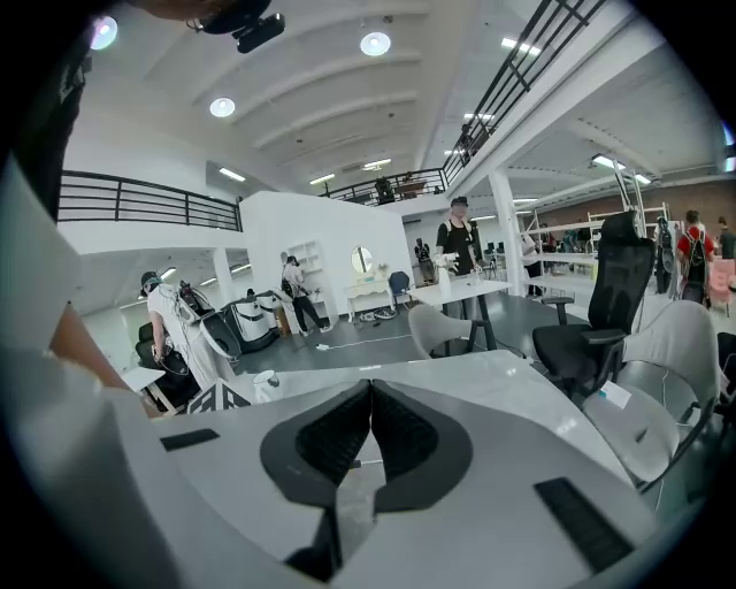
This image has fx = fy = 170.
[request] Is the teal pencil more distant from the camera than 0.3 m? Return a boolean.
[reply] teal pencil not found
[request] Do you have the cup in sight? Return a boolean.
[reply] true
